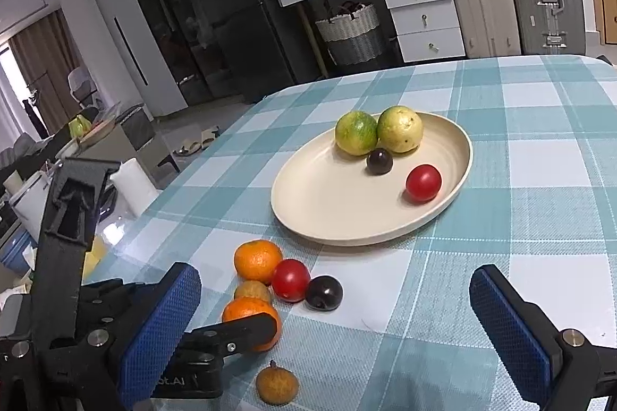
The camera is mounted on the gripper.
Is the red tomato at 424,179 narrow enough for the jaws at an opening of 1.3 centimetres?
Options: No | Yes
-> No
The red tomato at 424,179: which way does the small brown fruit at 277,385 have to move to get there, right or left?
Options: left | right
-> right
In the camera's frame, what displacement brings the round cream plate at 324,196 to where the large orange at 238,308 is? Give left/right, up/down and forward/back.
Options: left by 5 centimetres, up by 6 centimetres and back by 12 centimetres | left by 5 centimetres, down by 6 centimetres and back by 12 centimetres | right by 5 centimetres, up by 6 centimetres and back by 12 centimetres | right by 5 centimetres, down by 6 centimetres and back by 12 centimetres
-> left by 5 centimetres, down by 6 centimetres and back by 12 centimetres
To get to the small brown fruit at 277,385, which way along the depth axis does the red tomato at 424,179 move, closer to the camera or farther from it?
Options: farther | closer
-> closer
Image-space vertical direction of the small brown fruit at 277,385 relative to the round cream plate at 324,196: up or down?
Options: down | up
-> down
